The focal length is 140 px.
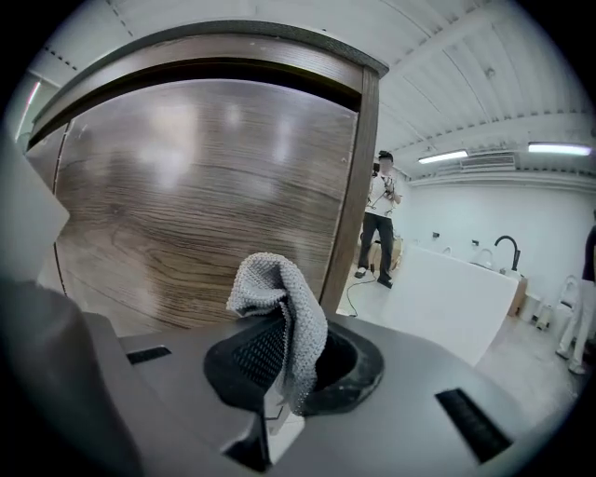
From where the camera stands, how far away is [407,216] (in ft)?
12.715

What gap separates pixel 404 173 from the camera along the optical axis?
3.506m

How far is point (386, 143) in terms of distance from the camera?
2695mm

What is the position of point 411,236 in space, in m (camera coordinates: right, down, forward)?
(3.467, -0.114, 3.699)

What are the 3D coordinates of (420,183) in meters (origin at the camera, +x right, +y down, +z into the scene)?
(3.610, -1.667, 3.270)

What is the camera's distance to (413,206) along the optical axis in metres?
3.670

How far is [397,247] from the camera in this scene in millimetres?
2183

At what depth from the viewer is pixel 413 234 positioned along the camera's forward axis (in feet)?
11.872

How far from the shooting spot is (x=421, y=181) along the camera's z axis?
3.103m

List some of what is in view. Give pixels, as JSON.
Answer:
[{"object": "cabinet", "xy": [186, 204]}, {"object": "cloth", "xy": [282, 304]}]

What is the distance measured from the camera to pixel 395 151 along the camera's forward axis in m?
2.854
